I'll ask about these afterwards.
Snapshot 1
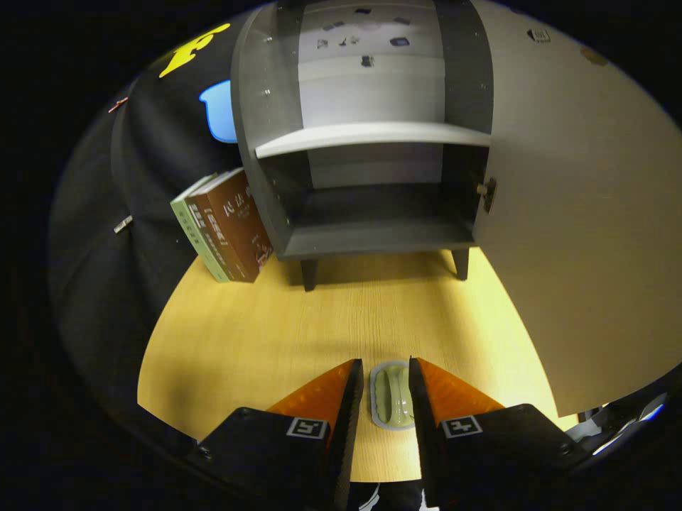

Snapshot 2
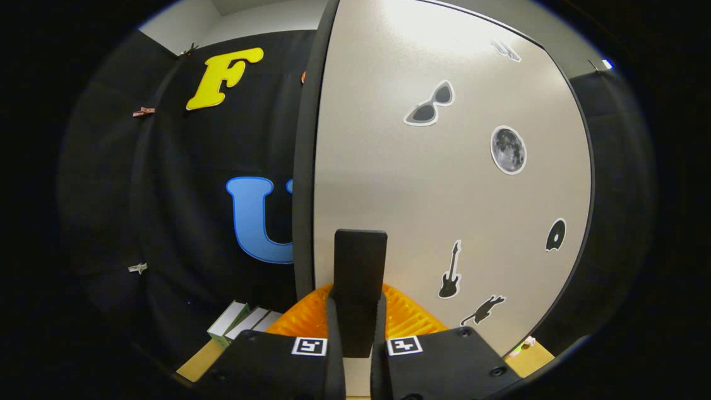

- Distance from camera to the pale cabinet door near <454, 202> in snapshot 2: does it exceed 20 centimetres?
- No.
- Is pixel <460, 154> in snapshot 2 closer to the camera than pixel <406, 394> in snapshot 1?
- Yes.
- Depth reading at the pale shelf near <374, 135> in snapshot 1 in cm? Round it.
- 25 centimetres.
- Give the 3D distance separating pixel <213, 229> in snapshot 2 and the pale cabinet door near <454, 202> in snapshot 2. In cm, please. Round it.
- 67 centimetres.
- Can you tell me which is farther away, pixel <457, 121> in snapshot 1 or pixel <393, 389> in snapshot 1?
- Pixel <457, 121> in snapshot 1.
